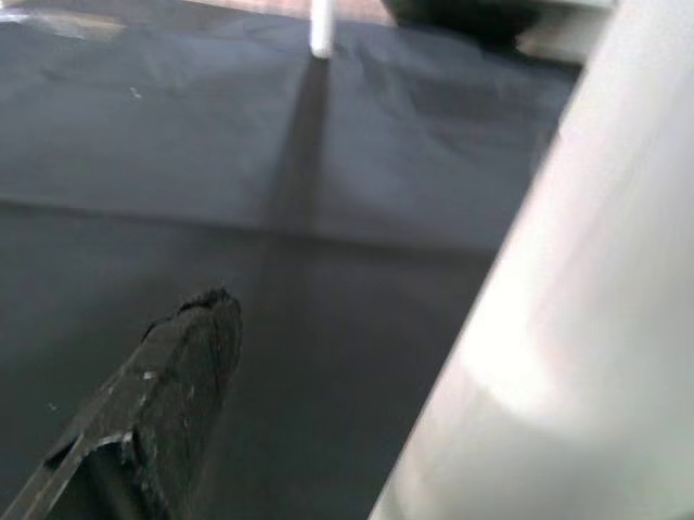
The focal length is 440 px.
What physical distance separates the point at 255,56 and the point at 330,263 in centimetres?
41.2

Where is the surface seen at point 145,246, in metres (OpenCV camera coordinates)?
(-0.128, -0.005, 0.272)

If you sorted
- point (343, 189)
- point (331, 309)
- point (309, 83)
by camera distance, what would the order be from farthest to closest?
point (309, 83) → point (343, 189) → point (331, 309)

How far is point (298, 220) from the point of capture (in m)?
0.314

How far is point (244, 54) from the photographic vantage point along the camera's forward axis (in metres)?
0.578

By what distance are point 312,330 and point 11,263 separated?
177 millimetres

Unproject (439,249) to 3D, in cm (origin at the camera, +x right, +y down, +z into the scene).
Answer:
(6.2, -0.3, 30.6)

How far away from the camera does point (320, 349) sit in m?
0.229

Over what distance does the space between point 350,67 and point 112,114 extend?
308 mm

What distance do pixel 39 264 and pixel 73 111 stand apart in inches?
8.59

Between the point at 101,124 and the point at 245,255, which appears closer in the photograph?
the point at 245,255

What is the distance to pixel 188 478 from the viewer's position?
72 mm

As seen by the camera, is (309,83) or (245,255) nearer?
(245,255)

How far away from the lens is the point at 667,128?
2.91 inches

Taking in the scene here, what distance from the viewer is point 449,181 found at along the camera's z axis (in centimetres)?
38.4

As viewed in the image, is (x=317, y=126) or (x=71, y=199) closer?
(x=71, y=199)

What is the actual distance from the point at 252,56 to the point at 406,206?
14.28 inches

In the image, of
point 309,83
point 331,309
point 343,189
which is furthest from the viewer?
point 309,83

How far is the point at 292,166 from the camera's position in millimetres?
371

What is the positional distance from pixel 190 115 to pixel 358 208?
21.0 centimetres

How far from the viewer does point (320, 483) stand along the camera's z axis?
175 mm

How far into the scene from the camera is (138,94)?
0.447 metres

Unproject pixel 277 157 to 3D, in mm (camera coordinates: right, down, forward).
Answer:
(-64, -83, 378)
